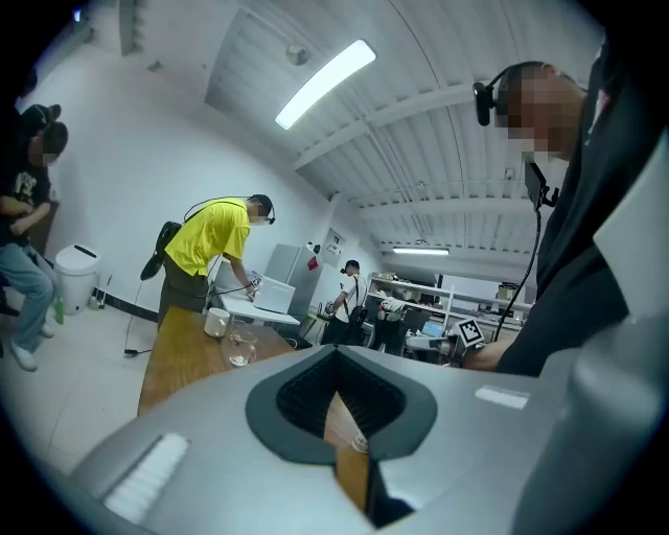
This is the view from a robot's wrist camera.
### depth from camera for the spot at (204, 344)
439mm.

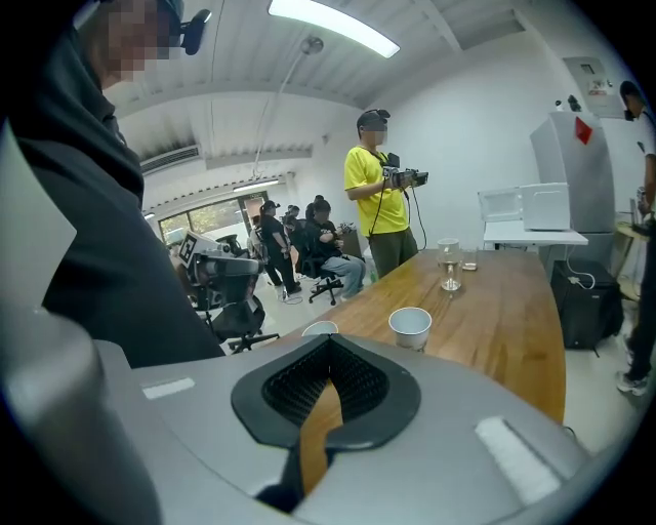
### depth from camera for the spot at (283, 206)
4917mm.

